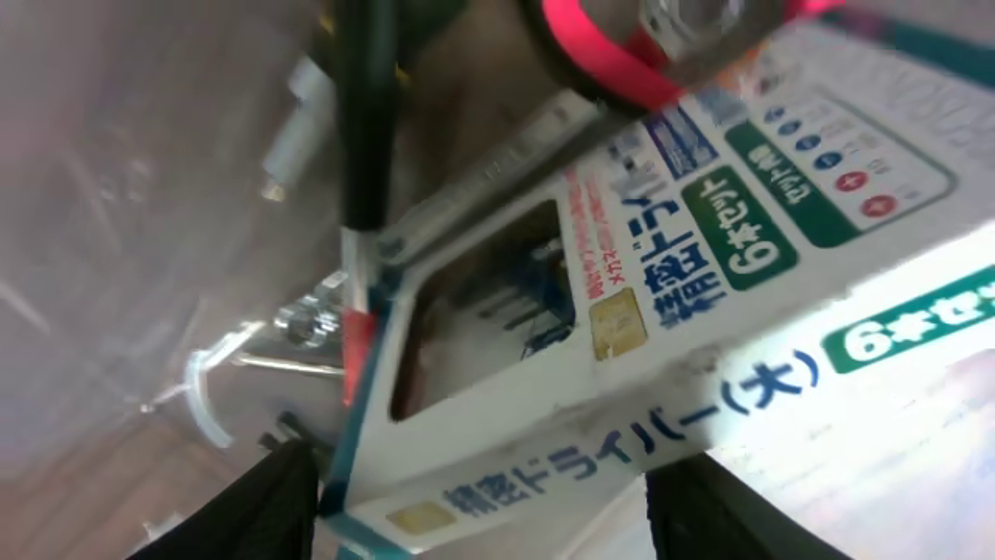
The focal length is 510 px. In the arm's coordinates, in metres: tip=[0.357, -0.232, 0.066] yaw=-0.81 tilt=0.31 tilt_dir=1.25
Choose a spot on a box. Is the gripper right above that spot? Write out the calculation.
Box: pixel (740, 266)
Going straight down, the gripper lands at: (495, 459)
Error right in the image: about 0.037 m
Error up in the image: about 0.040 m
Image right, in the arm's axes = (cos(yaw), sin(yaw)) = (cos(-0.81), sin(-0.81)) = (0.689, -0.724)
Image up, in the arm's axes = (-sin(yaw), cos(yaw)) = (0.724, 0.689)
Move = error right * image right + error up * image up = 0.037 * (0.689, -0.724) + 0.040 * (0.724, 0.689) = (0.054, 0.001) m
New position = tip + move = (0.357, -0.232) + (0.054, 0.001) = (0.411, -0.231) m
Length of the move = sqrt(0.054^2 + 0.001^2) = 0.054 m
Lined up (within 0.02 m)? 0.054 >= 0.02, so no
